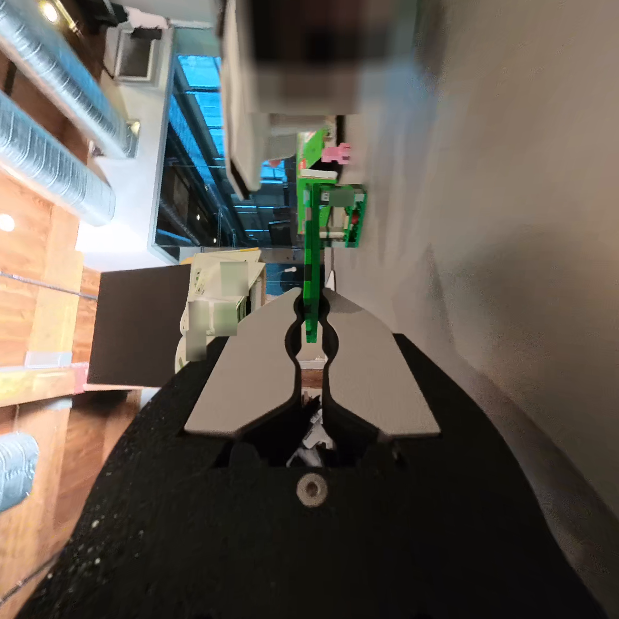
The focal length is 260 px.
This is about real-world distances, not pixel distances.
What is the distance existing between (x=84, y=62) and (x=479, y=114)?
4622 mm

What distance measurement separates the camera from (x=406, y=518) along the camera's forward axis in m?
0.05

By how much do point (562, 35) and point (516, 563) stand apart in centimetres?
12.6

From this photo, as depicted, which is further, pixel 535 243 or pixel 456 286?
pixel 456 286

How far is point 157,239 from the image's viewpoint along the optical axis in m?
3.47

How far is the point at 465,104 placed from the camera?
0.11 m

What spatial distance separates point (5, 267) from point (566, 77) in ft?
11.85

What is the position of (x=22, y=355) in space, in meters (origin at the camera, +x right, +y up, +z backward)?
(-2.740, -0.442, -2.479)

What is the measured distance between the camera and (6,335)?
2.34m

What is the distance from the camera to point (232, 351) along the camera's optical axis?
0.09m

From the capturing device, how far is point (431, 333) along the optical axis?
0.459 feet

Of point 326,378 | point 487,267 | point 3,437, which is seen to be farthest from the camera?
point 3,437

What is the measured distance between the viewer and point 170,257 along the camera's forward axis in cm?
320.7

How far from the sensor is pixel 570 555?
6.8 centimetres

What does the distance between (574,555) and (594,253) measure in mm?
77

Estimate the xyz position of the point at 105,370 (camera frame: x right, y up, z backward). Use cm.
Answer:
(-49.2, -14.7, -62.6)

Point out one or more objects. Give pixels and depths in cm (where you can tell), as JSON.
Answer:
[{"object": "open instruction booklet", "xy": [227, 278]}, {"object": "partly built green lego house", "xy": [341, 214]}, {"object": "grey table", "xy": [502, 301], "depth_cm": 9.1}]

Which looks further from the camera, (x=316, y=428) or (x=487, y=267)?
(x=316, y=428)
